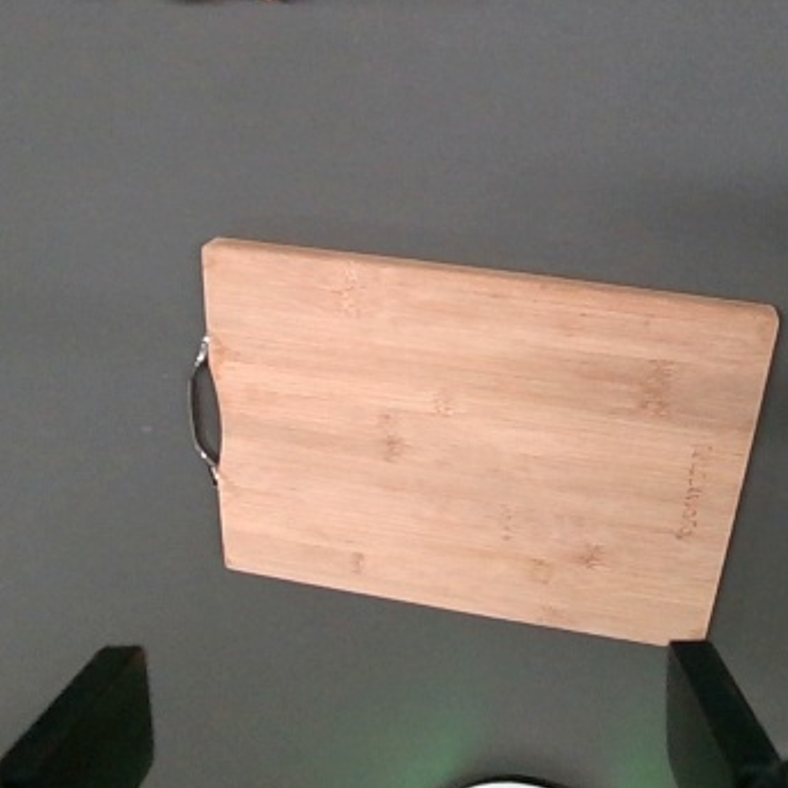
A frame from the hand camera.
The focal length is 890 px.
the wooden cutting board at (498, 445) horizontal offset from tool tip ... Right: 3 cm.
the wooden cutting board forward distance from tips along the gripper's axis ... 37 cm.
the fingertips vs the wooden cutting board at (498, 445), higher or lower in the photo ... Lower.
